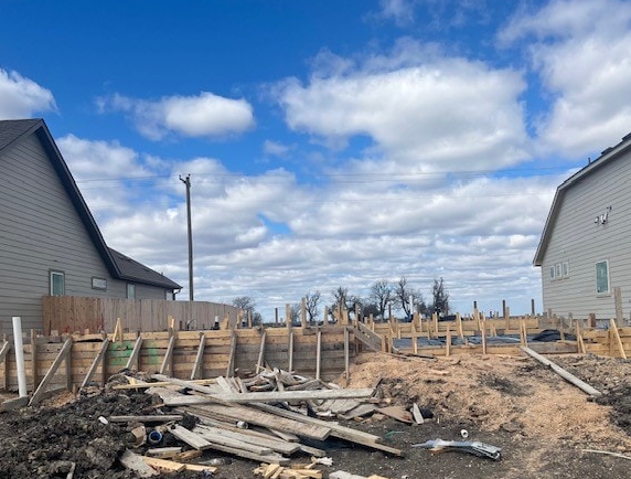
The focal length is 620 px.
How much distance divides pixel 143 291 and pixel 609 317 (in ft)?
65.0

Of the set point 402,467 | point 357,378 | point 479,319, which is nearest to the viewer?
point 402,467

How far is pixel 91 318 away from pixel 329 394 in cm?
1167

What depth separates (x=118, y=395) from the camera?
33.2ft

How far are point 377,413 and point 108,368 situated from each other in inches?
251

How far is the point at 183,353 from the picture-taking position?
1353cm

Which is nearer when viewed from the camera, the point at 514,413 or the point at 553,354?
the point at 514,413

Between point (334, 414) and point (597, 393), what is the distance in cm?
427

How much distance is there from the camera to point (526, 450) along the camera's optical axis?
806 cm

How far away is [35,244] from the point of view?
1908 cm

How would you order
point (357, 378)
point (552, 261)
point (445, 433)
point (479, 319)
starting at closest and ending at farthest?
point (445, 433)
point (357, 378)
point (479, 319)
point (552, 261)

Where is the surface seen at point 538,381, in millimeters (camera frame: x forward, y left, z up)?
(11082, -4004, -2541)

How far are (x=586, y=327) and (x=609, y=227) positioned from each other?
4506 millimetres

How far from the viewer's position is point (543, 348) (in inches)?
536

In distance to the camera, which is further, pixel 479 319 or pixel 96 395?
pixel 479 319

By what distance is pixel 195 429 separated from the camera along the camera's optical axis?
870cm

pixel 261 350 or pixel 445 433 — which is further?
pixel 261 350

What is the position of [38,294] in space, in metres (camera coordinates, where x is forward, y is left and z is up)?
(19.00, 8.48, -1.67)

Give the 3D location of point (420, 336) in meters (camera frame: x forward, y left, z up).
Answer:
(16.30, -2.78, -2.54)

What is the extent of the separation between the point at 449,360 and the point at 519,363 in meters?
1.36

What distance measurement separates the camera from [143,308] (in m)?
22.2

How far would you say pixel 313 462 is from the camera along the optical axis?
301 inches

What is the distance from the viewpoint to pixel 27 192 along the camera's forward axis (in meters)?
18.8
